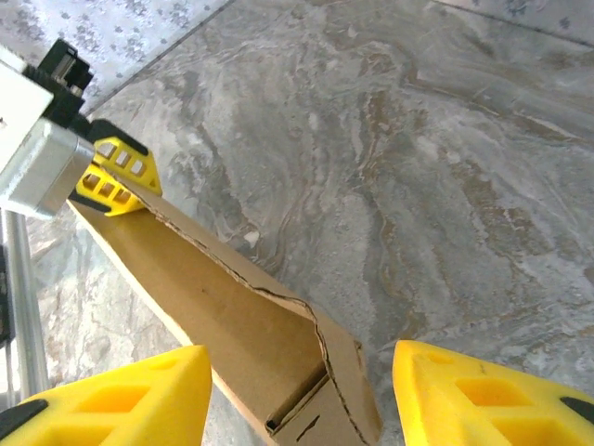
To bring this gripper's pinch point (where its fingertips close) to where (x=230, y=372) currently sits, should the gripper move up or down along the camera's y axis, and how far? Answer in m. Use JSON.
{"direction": "down", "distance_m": 0.028}

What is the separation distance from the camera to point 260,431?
0.140 meters

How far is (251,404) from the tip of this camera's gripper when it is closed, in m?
0.064

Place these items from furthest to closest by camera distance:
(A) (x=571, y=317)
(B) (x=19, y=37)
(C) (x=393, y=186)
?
(B) (x=19, y=37)
(C) (x=393, y=186)
(A) (x=571, y=317)

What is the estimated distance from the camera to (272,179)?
454 millimetres

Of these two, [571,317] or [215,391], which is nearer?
[571,317]

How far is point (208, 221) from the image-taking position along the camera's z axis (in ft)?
1.500

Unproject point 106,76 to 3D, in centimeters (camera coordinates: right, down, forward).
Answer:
(-39.3, -30.0, 73.5)

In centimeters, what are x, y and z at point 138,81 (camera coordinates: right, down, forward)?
(-32.1, -28.6, 72.4)

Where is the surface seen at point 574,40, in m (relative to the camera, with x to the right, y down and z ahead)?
(0.305, -0.203, 0.398)

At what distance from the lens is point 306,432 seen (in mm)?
144

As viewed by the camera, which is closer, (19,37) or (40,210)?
(40,210)

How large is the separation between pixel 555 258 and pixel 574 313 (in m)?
0.046

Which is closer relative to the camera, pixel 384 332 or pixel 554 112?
pixel 384 332

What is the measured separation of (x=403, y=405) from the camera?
0.088 metres

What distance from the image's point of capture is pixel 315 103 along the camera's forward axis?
497 mm

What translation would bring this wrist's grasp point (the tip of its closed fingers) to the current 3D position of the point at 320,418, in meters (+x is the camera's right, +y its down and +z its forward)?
(0.008, 0.044, 0.053)

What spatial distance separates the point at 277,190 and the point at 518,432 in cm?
39.4

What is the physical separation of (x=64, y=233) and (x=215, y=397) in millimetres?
386

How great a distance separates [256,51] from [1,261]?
0.538 meters

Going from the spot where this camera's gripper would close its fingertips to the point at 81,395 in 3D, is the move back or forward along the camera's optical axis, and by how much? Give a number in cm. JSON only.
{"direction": "back", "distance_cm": 2.7}

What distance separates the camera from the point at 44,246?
558 millimetres

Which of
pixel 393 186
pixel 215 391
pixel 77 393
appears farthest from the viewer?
pixel 393 186

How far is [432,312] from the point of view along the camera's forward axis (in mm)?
308

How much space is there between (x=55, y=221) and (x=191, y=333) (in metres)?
0.535

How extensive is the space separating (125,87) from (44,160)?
2.212ft

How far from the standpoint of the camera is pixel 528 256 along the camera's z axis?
0.303m
